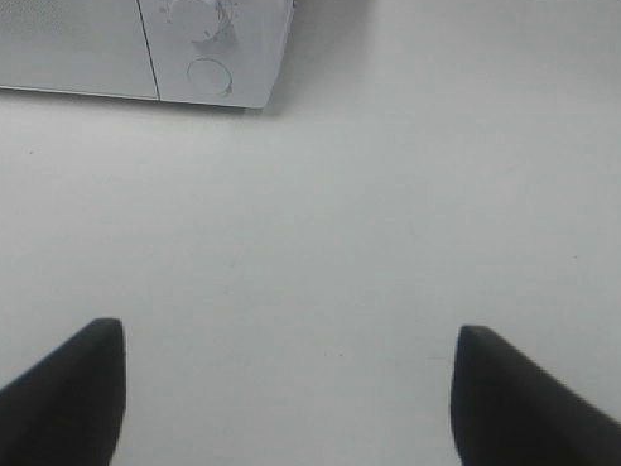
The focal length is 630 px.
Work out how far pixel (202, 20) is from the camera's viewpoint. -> About 0.428 meters.
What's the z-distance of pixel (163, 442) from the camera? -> About 0.361 meters.
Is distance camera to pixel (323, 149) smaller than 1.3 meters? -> Yes.
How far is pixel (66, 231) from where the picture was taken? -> About 0.449 meters.
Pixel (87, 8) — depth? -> About 0.447 meters.
